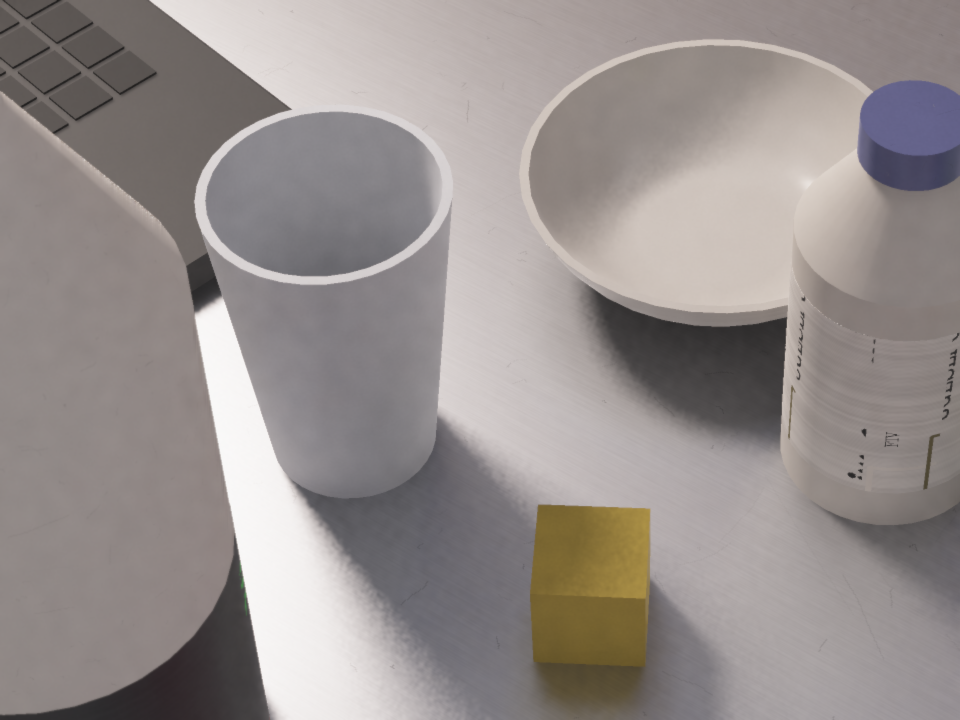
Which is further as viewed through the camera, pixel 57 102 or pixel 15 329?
pixel 57 102

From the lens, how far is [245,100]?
0.897 m

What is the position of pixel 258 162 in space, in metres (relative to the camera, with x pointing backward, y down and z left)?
(-0.755, -0.058, 0.065)

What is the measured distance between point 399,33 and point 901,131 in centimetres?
28.9

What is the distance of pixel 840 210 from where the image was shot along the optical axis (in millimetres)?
709

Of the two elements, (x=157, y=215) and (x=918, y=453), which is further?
(x=157, y=215)

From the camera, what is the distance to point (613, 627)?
730 millimetres

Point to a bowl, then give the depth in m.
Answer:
(688,174), 0.874 m

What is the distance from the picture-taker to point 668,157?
876 mm

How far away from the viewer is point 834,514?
77.7 cm

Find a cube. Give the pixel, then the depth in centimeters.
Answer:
(590, 585), 72.3 centimeters

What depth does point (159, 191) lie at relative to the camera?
0.868 metres

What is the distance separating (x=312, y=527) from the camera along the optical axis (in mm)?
783

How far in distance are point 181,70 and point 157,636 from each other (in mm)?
393

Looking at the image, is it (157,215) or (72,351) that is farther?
(157,215)

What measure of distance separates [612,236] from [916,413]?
0.506ft

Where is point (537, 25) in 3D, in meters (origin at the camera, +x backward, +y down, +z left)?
(-0.935, -0.121, -0.021)

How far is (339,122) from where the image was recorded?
75.5cm

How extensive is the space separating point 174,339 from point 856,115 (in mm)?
396
